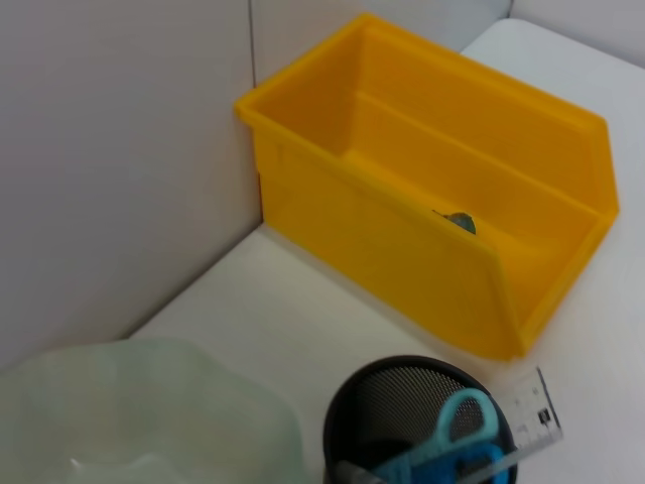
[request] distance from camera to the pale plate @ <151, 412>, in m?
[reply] Looking through the camera, the pale plate @ <151, 412> is about 0.349m away.
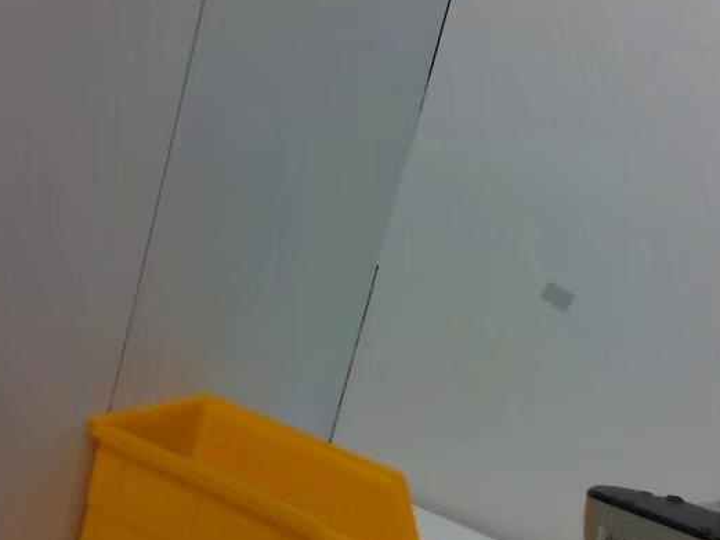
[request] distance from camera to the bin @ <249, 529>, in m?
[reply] Looking through the camera, the bin @ <249, 529> is about 0.515m away.
